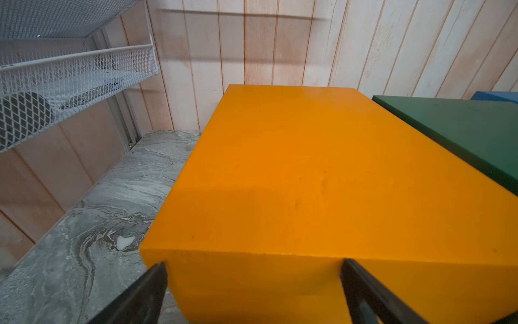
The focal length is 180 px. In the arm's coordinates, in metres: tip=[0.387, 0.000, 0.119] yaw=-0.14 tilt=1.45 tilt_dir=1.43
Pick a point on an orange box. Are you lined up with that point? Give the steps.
Orange box: pixel (308, 168)
Spot straight below the gripper: (254, 268)
Gap right in the image ≈ 0.042 m
Gap up in the image ≈ 0.066 m
Image right, in the arm's axes = (cos(yaw), sin(yaw)) = (cos(-0.14), sin(-0.14)) = (0.990, -0.140)
Image up, in the arm's axes = (-sin(yaw), cos(yaw)) = (0.140, 0.990)
Move = gap right · image right + gap up · image up = 0.042 · (0.990, -0.140) + 0.066 · (0.140, 0.990) = (0.051, 0.059) m
Goal = tip + move = (0.387, 0.000) + (0.051, 0.059) = (0.438, 0.059) m
Distance to move = √(0.051² + 0.059²) = 0.078 m
Lined up (within 0.02 m)? 0.078 ≥ 0.02, so no
